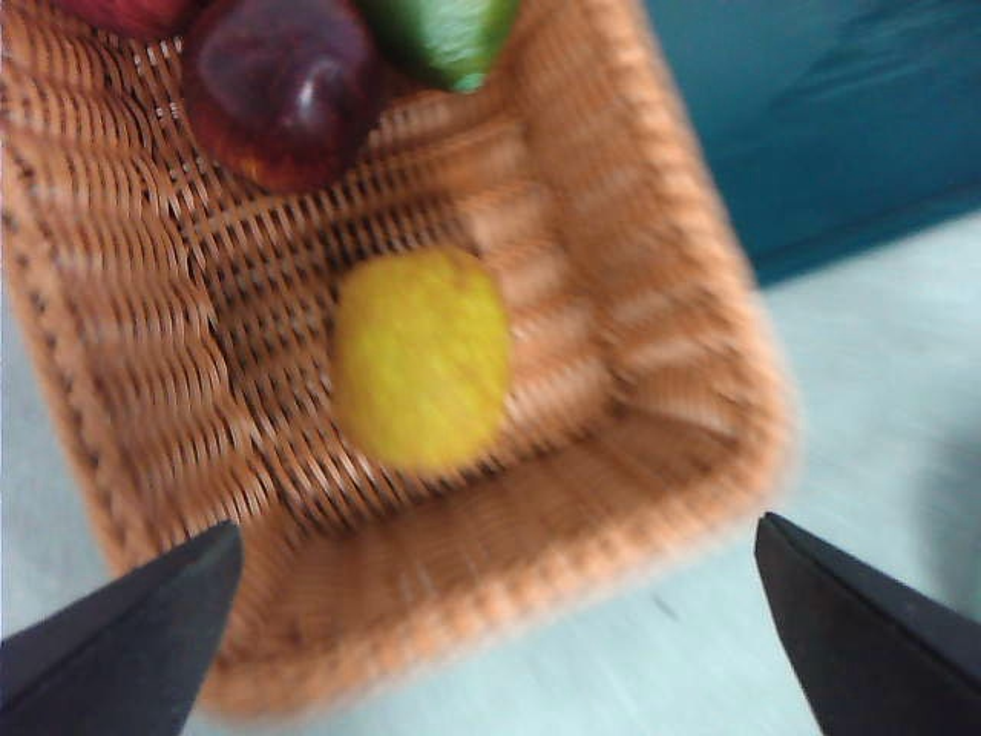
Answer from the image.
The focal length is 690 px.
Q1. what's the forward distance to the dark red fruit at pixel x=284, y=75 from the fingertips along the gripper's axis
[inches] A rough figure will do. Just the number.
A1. 4

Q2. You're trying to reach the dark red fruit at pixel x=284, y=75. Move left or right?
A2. left

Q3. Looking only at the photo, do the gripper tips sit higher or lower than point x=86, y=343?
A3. lower

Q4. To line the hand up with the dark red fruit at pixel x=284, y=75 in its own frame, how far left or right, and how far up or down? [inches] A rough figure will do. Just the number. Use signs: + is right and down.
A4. [-3, -3]

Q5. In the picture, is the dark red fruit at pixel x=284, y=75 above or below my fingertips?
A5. above

